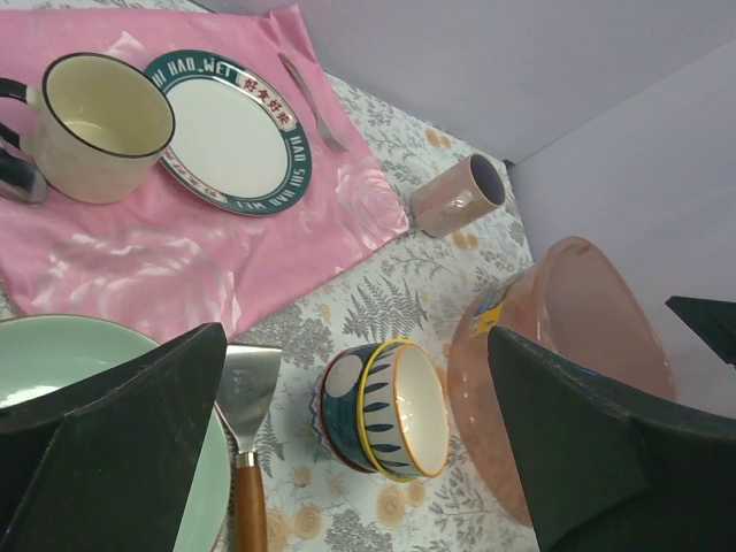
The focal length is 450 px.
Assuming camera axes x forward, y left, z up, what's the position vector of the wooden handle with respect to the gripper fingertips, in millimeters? (218, 89, -148)
